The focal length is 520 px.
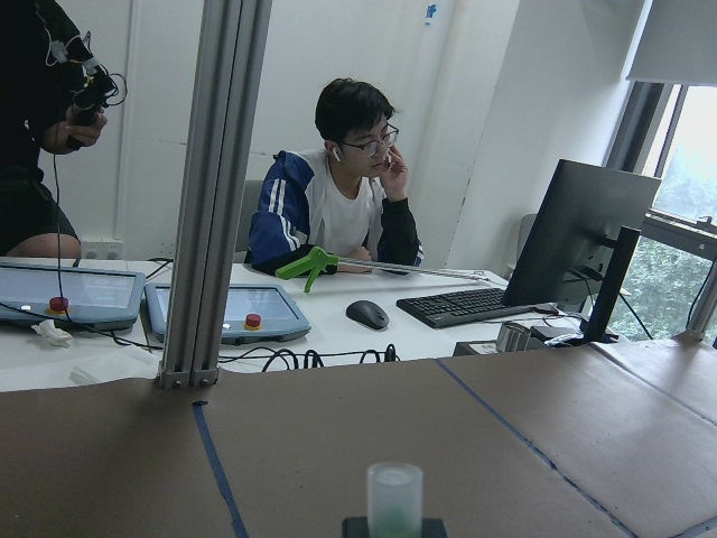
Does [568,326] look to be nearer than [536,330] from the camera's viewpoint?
No

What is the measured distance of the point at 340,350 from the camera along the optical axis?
1050 millimetres

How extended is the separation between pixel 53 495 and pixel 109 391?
0.164 metres

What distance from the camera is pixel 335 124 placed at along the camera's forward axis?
1.359m

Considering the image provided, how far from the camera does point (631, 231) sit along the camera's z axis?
1152mm

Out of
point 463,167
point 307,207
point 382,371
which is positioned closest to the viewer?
point 382,371

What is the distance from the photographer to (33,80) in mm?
1222

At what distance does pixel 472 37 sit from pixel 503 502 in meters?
2.229

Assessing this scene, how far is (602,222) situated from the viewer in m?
1.193

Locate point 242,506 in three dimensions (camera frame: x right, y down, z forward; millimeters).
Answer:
(-110, 221, 492)

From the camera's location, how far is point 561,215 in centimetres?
107.3

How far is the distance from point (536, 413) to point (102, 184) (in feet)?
6.848

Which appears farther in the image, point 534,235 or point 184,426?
point 534,235

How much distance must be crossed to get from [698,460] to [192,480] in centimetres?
69.6

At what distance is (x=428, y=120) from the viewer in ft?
8.534

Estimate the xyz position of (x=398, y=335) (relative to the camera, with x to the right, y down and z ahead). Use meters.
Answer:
(0.088, 0.143, 1.173)

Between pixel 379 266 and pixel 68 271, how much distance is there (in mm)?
763

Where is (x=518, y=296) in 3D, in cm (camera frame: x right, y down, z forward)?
(33.8, 5.2, 110.7)

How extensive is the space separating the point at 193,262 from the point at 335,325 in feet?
1.976

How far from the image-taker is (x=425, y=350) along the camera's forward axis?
3.718ft

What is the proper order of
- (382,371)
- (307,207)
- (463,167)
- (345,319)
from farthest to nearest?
(463,167) → (307,207) → (345,319) → (382,371)

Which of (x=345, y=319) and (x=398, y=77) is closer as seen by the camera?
(x=345, y=319)

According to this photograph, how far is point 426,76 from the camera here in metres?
2.554
